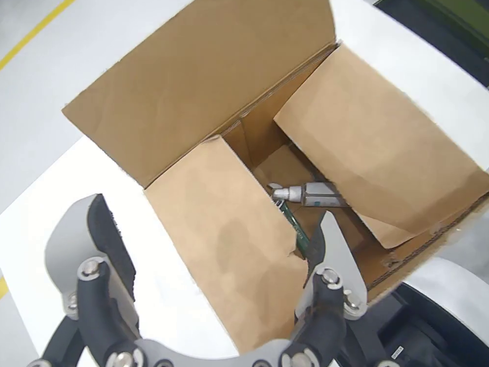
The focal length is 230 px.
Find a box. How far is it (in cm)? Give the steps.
Pixel: (246, 92)
Endpoints: (171, 238), (380, 76)
Span in pixels = √((380 - 171)² + (238 - 76)²) = 264 px
Physical span ≈ 31.4 cm
Distance from the camera = focal length · physical span / span in pixels = 230 · 31.4 / 264 = 27.4 cm
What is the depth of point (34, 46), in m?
1.543
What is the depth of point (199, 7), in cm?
20.5
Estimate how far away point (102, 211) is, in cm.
10.8
